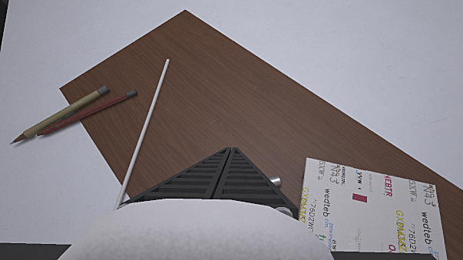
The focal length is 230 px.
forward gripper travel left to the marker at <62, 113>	18.5 centimeters.
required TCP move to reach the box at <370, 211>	Right by 11.7 centimeters; down by 7.7 centimeters; forward by 6.7 centimeters.
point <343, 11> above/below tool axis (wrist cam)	Up by 14.2 centimeters.
